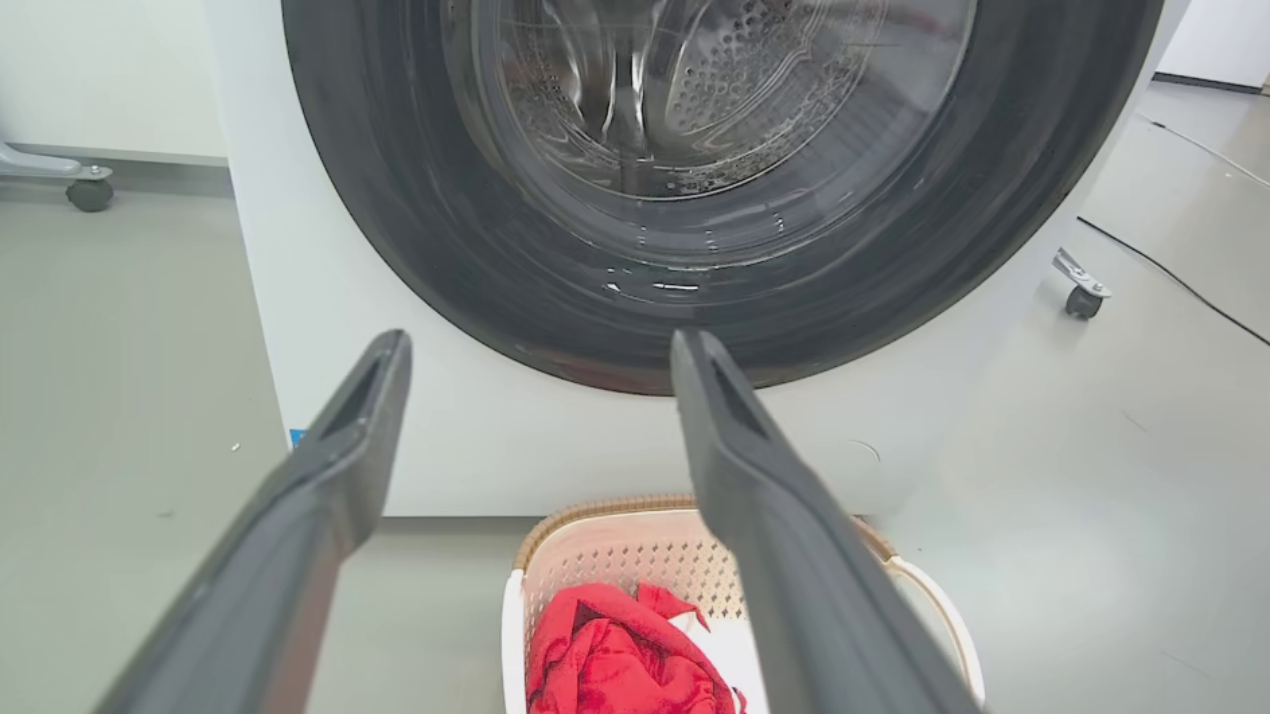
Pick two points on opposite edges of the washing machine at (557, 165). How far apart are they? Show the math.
Actual size: about 56.0 cm
Edge pixels: (230, 165), (1093, 165)
Size in the image = 1093 - 230 = 863 px
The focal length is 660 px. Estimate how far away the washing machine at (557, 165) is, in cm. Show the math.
Distance from the camera = focal length * actual size / size in the image = 660 * 56.0 / 863 = 42.8 cm
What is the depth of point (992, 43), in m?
0.386
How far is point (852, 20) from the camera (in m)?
0.412
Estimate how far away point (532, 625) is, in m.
0.478
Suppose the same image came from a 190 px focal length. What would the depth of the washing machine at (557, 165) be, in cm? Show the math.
Distance from the camera = focal length * actual size / size in the image = 190 * 56.0 / 863 = 12.3 cm
